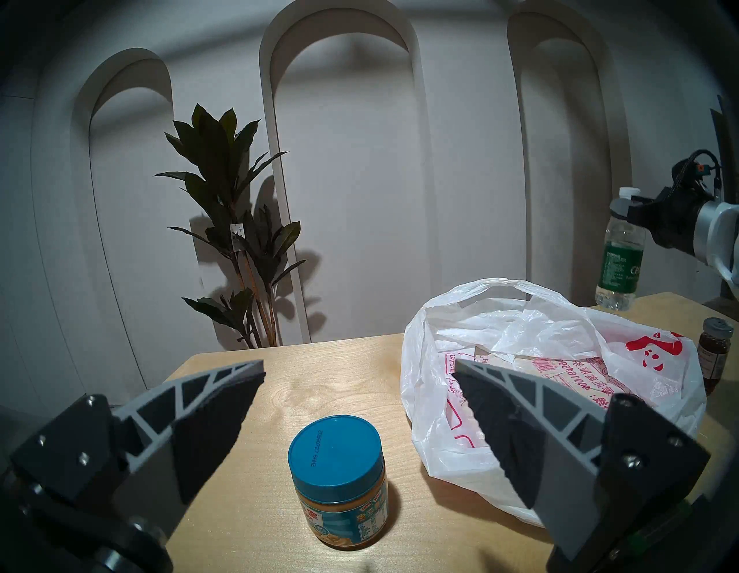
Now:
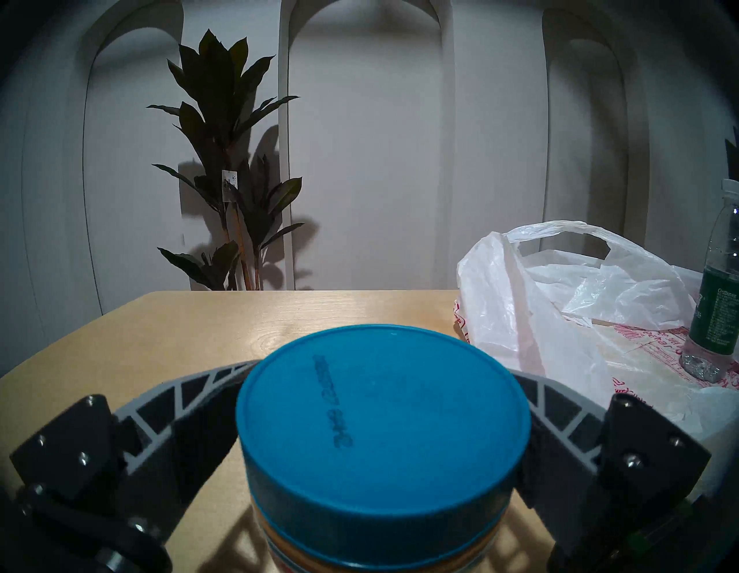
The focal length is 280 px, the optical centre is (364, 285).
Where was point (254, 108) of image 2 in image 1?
[250, 166]
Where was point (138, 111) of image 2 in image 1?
[142, 171]
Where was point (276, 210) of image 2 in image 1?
[281, 251]
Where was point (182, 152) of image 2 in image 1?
[191, 210]
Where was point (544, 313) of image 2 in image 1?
[430, 381]
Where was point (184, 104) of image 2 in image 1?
[187, 173]
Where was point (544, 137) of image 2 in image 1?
[519, 150]
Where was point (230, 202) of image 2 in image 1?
[240, 251]
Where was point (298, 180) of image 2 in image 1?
[297, 224]
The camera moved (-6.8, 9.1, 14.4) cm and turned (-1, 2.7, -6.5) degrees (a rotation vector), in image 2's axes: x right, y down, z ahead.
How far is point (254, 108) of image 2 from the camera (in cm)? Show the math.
Same point in image 1: (250, 166)
Lens distortion: too large to triangulate
Estimated depth ~ 115.9 cm
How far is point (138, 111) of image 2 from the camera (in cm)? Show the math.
Same point in image 1: (142, 171)
Lens distortion: too large to triangulate
Estimated depth ~ 126.9 cm
